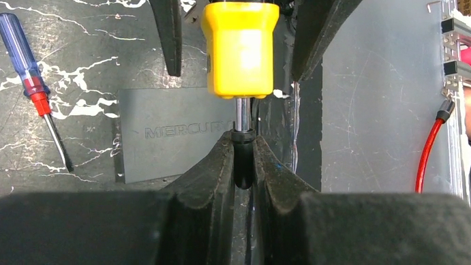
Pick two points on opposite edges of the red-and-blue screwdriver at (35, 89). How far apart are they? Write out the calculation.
Actual size ≈ 16.3 cm
Edges: (3, 13), (70, 171)
Size in the image = sqrt((70 - 3)^2 + (171 - 13)^2) = 172 px
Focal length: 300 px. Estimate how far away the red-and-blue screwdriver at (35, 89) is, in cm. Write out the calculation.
Distance = focal length * actual size / size in the image = 300 * 16.3 / 172 = 28.4 cm
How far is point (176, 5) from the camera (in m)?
0.108
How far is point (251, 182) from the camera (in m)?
0.124
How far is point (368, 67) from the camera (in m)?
0.554
